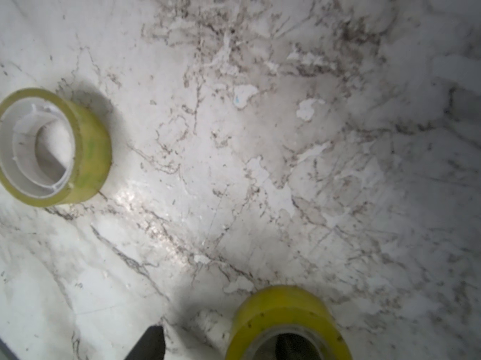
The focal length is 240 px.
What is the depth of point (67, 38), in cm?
10.5
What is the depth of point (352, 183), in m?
0.092
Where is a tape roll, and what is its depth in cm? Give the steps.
Location: (70, 182)
Edge pixels: (24, 202), (70, 101)
Size in the image = √((70 - 24)² + (202 - 101)²) = 111 px
Real size ≈ 4.1 cm
Depth = focal length × real size / size in the image = 240 × 4.1 / 111 = 8.9 cm
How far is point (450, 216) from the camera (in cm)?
8.8
